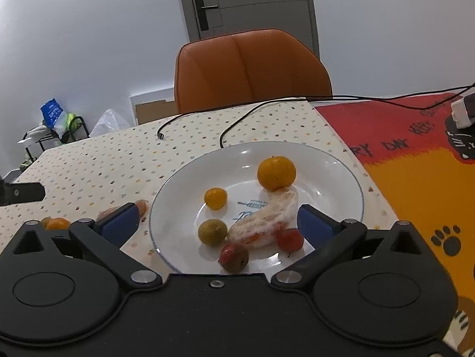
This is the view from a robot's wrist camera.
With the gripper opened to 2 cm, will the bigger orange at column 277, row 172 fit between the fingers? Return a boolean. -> False
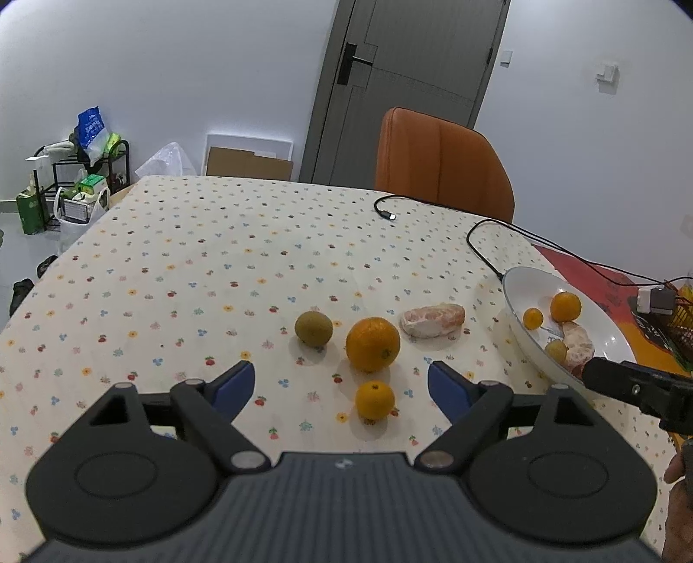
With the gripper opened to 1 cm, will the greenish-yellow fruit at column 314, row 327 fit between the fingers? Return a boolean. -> False
